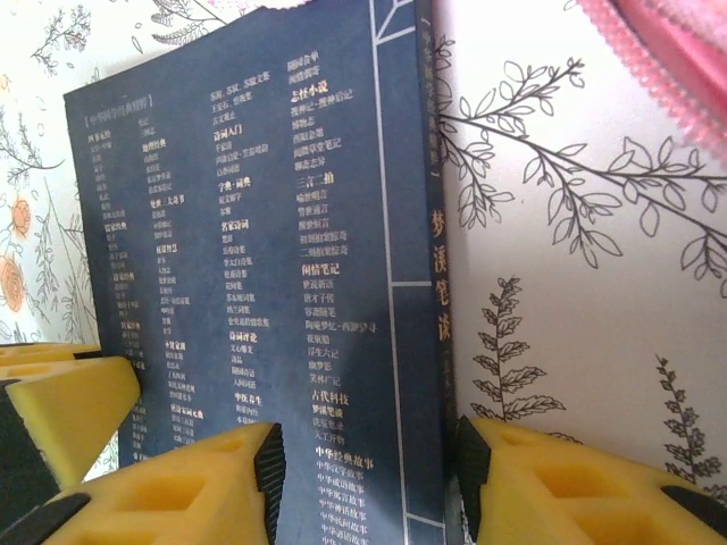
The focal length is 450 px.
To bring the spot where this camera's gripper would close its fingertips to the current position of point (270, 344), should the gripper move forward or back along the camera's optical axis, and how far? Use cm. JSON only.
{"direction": "forward", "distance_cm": 2.1}

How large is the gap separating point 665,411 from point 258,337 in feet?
0.29

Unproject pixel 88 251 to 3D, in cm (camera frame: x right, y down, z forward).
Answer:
(-10.2, -0.8, 16.1)

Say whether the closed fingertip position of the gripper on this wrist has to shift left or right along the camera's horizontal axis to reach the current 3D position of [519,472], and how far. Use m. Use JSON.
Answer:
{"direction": "right", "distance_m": 0.022}

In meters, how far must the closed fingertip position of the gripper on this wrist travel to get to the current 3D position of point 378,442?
0.005

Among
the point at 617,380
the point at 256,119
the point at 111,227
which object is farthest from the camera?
the point at 111,227

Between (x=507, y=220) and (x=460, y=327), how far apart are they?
0.078 ft

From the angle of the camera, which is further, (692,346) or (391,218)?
(391,218)

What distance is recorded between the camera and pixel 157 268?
13.7 centimetres

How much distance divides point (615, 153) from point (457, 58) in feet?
0.12

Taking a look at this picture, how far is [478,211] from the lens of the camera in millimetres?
89

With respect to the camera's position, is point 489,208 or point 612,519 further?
point 489,208

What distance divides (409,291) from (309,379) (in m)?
0.04

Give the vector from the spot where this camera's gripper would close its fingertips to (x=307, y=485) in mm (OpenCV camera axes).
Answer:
(-16, 18, 18)

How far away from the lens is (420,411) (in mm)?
92

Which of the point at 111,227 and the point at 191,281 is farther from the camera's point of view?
the point at 111,227

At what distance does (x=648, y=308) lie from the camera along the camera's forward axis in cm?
7.4

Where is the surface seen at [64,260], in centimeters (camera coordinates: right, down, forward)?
(-13.4, -0.5, 19.4)

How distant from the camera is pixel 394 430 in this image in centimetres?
9.5

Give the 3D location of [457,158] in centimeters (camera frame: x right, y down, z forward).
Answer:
(1.8, -2.3, 9.1)

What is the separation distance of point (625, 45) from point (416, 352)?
0.216 ft

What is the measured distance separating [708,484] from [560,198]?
0.05m

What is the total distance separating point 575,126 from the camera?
0.257ft

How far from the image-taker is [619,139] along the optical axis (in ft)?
0.24

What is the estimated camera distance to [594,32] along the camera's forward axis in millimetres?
75

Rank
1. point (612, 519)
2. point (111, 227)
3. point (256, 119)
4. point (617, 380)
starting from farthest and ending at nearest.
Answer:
point (111, 227), point (256, 119), point (617, 380), point (612, 519)

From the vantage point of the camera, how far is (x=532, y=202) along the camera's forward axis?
0.273 ft
